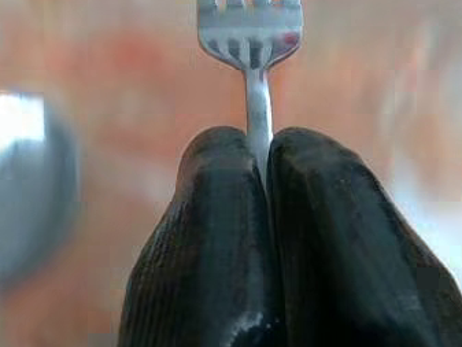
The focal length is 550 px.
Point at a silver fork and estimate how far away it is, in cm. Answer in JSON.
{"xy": [255, 36], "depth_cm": 11.9}
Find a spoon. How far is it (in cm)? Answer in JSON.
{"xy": [3, 203], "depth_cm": 15.3}
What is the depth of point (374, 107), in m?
0.194
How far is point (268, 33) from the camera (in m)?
0.119
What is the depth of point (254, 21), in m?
0.121
